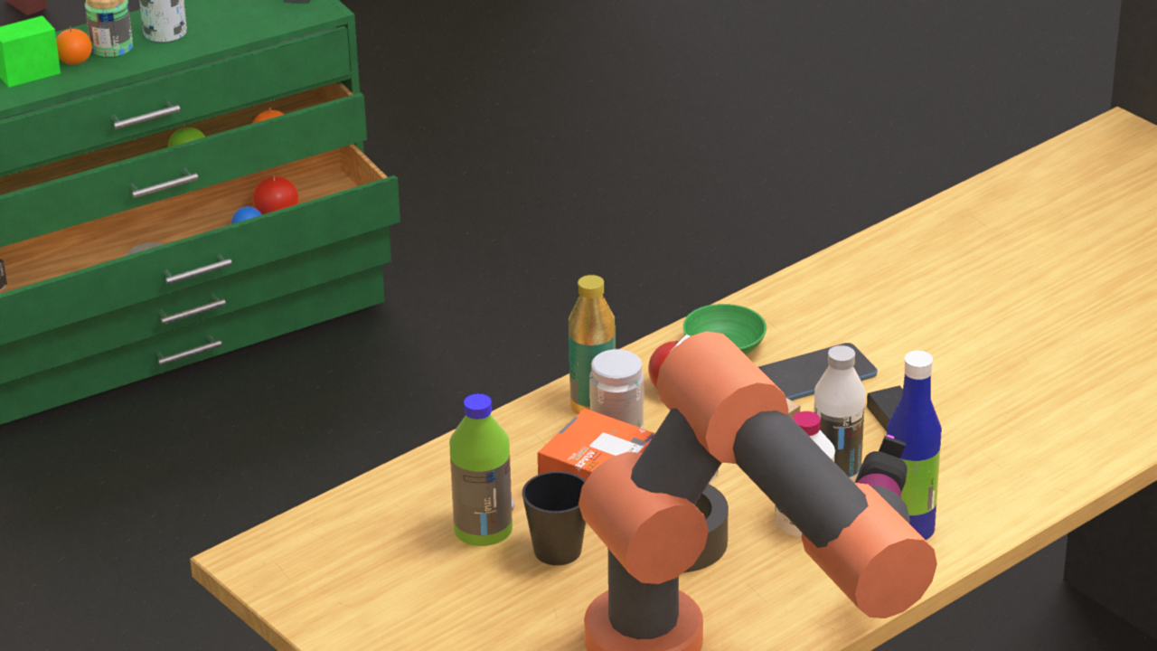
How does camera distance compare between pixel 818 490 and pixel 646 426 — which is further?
pixel 646 426

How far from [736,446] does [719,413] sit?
0.162 feet

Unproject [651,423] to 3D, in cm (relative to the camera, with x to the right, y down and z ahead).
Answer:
(8.7, 11.7, 340.2)

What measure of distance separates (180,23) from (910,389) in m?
2.124

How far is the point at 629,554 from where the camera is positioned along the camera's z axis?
2917 mm

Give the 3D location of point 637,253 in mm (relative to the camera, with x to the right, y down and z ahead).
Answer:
(110, -134, 5320)

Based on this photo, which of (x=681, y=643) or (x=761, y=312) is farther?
(x=761, y=312)

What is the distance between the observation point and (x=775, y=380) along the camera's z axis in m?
3.458

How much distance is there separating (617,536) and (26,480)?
81.60 inches

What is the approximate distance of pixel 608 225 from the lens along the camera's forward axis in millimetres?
5403

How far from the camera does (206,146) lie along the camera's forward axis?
4847 millimetres

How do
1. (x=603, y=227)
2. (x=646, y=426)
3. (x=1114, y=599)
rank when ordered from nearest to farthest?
(x=646, y=426) → (x=1114, y=599) → (x=603, y=227)

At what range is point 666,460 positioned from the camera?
2.925m

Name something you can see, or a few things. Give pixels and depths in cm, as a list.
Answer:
- bowl (729, 324): 355.5 cm

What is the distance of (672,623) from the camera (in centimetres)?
302.7

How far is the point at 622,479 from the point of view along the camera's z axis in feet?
9.693

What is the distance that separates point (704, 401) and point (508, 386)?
2.096 metres

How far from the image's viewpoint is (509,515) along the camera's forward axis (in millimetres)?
3213
